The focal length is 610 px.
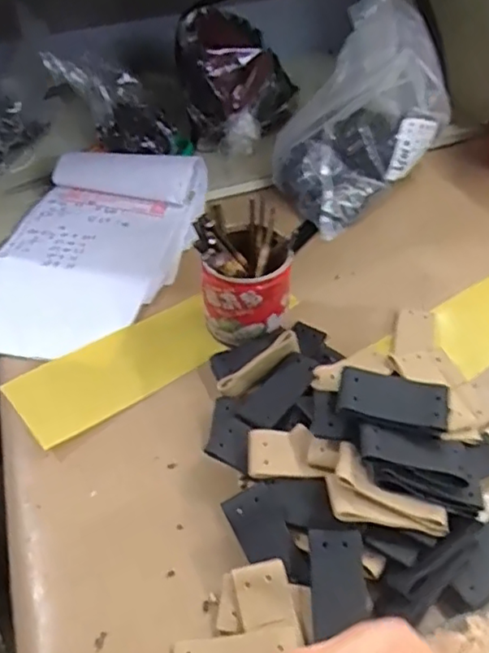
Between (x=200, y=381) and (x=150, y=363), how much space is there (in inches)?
1.48

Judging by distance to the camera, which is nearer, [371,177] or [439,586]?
[439,586]

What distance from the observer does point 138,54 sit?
727mm

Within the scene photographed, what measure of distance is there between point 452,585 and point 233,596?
0.364 ft

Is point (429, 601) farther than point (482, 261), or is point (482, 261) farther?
point (482, 261)

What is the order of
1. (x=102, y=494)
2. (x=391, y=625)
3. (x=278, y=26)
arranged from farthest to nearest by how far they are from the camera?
(x=278, y=26) > (x=102, y=494) > (x=391, y=625)

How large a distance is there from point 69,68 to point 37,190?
0.122 meters

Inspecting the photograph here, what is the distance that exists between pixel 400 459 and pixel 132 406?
0.591 feet

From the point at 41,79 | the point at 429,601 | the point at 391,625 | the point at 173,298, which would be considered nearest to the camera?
the point at 391,625

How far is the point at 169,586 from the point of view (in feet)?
1.082

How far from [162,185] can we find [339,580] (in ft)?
1.177

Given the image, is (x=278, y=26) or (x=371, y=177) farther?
(x=278, y=26)

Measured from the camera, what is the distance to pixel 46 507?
0.358 m

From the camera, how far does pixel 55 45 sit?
648 millimetres

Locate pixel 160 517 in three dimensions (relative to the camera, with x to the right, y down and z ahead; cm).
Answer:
(-4.9, 11.2, 36.1)

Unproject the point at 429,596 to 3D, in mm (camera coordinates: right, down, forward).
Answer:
(92, 134, 309)

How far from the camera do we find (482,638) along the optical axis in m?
0.299

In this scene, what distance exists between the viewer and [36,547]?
344mm

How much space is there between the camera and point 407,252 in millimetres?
518

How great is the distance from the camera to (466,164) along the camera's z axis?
2.006ft

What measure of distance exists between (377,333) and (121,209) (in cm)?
24.8

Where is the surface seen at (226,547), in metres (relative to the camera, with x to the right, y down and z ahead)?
(-0.010, 0.124, 0.347)

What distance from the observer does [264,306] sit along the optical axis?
0.422 m
